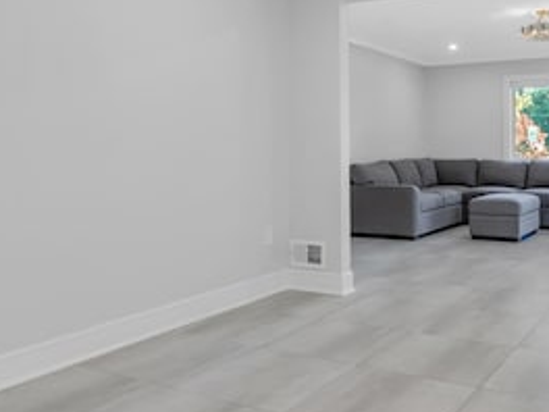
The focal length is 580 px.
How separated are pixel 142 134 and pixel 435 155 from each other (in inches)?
268

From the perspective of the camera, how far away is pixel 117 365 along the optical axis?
323 centimetres

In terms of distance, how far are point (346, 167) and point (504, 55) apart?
5.00m

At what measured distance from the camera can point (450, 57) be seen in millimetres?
8455

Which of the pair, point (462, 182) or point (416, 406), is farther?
point (462, 182)

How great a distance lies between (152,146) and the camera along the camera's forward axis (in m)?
3.61

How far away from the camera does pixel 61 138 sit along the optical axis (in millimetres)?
3172

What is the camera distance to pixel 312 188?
173 inches

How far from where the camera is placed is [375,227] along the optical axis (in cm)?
710

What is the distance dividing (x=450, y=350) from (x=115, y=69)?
2371 mm

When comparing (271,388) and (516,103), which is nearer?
(271,388)

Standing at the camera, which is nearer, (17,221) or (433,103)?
(17,221)

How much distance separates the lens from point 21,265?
3.07 meters

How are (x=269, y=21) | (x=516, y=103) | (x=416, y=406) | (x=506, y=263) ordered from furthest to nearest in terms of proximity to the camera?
(x=516, y=103), (x=506, y=263), (x=269, y=21), (x=416, y=406)

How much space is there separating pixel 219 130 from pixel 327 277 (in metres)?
1.35

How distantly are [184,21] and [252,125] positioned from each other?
90 cm

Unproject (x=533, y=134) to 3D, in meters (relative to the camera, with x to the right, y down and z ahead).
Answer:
(4.01, -1.11, 8.36)

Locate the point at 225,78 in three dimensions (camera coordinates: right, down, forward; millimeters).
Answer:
(-297, -877, 4012)

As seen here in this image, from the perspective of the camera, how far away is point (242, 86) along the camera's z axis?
415cm

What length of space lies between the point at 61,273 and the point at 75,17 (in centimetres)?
130

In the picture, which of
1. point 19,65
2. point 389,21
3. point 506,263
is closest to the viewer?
point 19,65

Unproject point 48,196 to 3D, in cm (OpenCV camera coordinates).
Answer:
(-106, -7, 315)

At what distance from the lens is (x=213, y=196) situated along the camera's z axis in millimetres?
4013
